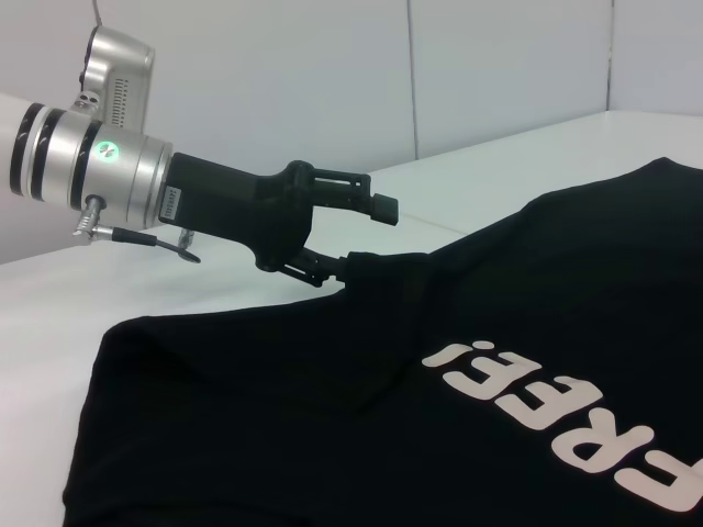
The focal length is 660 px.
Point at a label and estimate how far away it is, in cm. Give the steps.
Location: (171, 197)
Edges: (167, 219), (173, 187)
Span in pixels = sqrt((173 - 167)**2 + (219 - 187)**2) = 33 px
True span ~ 2.1 cm
Depth = focal length * true span / span in pixels = 660 * 2.1 / 33 = 42.0 cm
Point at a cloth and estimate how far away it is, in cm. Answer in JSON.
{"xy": [503, 378], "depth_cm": 38.6}
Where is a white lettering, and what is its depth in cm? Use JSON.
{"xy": [616, 447], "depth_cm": 32.0}
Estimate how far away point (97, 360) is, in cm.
43.7
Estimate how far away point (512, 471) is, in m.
0.311
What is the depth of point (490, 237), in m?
0.597
